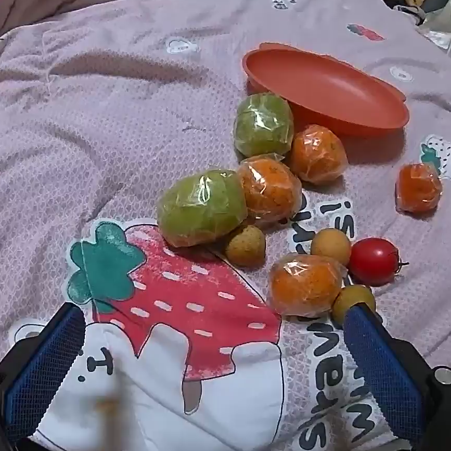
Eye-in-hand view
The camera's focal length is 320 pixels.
> If pixel rows were numbered from the bottom of the photo upward, which of the green fruit seen at (202, 206) or the small yellow-green fruit seen at (349, 295) would sit on a higher-numbered row?
The green fruit.
> After a 180-degree roll of the camera about its lens axis, is the plastic-wrapped orange seen at (318, 159) pictured to the left or right of the green fruit seen at (202, 206)?
Left.
> To keep a napkin apart from the small yellow-green fruit seen at (349, 295), which side of the photo, left or right, should it be placed on?
Left.
> Which way could the plastic-wrapped orange seen at (318, 159) slide in the image and risk hitting the green fruit seen at (202, 206), right or left?
Left.
> Zoomed in at the top of this image and scrolling down, which of the plastic-wrapped orange seen at (318, 159) or the red tomato seen at (375, 262) comes into view first?
The plastic-wrapped orange.
> If the red tomato seen at (375, 262) were slid sideways to the nearer side edge of the photo, which edge would it reach, left or right?
Right.
